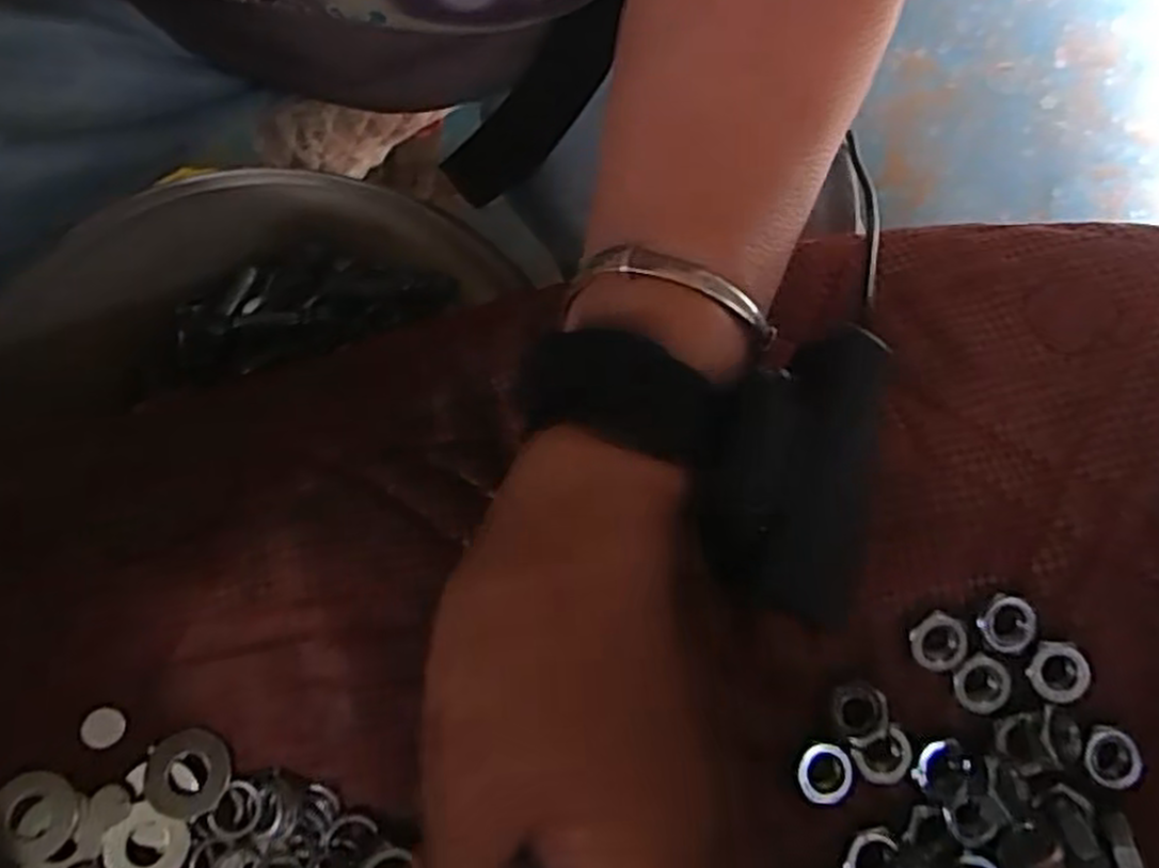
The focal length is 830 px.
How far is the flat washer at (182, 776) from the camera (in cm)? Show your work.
Endpoints: (188, 729), (188, 822)
True span ≈ 2.5 cm
Apparent span = 822 − 729 = 93 px
Distance = focal length × true span / apparent span = 830 × 2.5 / 93 = 22.3 cm
